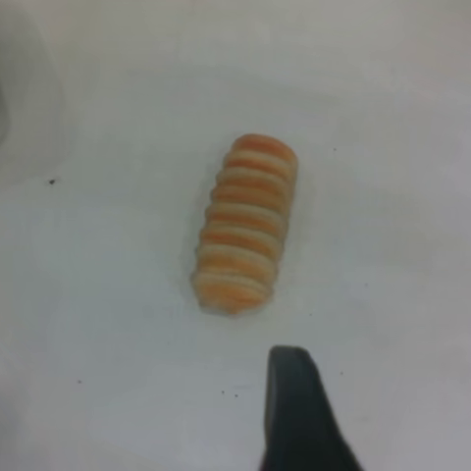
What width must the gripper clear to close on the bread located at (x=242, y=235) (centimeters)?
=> 6.2 cm
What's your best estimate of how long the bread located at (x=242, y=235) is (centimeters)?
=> 14.2 cm
